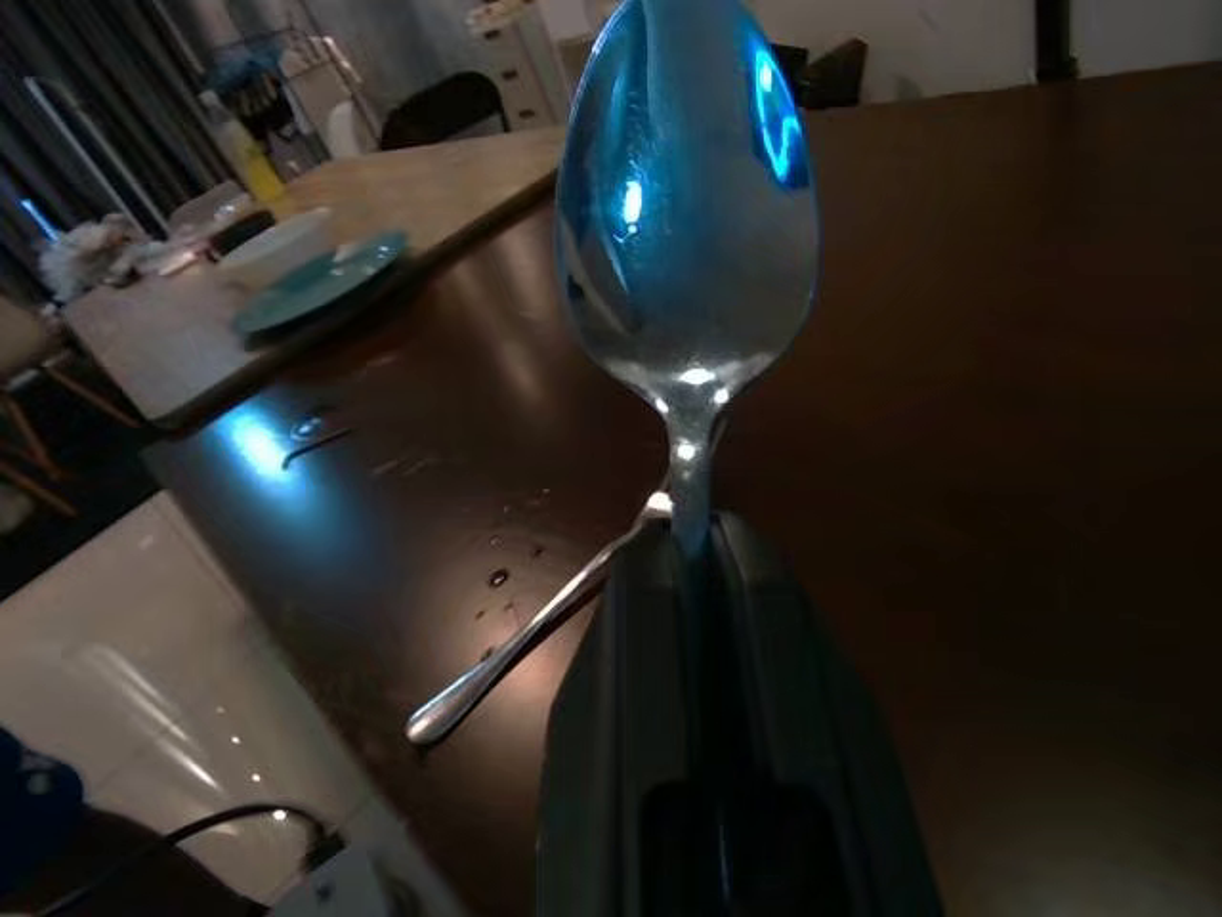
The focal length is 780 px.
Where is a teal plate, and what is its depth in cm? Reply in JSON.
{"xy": [340, 272], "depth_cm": 84.3}
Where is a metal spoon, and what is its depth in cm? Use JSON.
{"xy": [430, 725], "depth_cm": 31.7}
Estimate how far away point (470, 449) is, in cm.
48.2
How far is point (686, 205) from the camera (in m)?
0.122
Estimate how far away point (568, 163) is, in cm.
12.9
